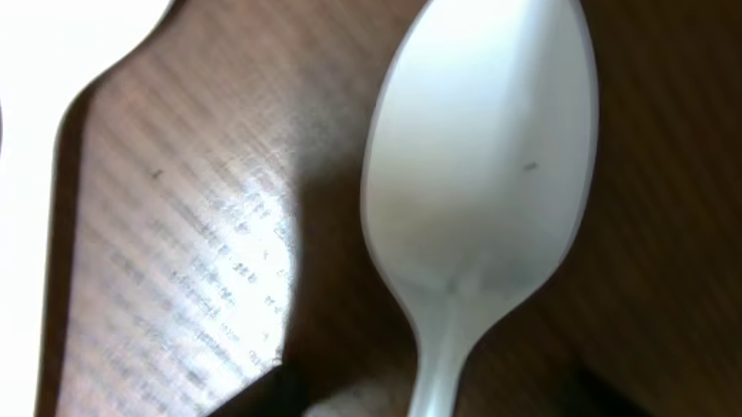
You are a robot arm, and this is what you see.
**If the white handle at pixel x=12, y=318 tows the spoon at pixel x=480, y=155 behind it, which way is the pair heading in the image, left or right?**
left

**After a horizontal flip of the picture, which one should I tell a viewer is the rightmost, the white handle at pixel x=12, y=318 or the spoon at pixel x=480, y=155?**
the white handle

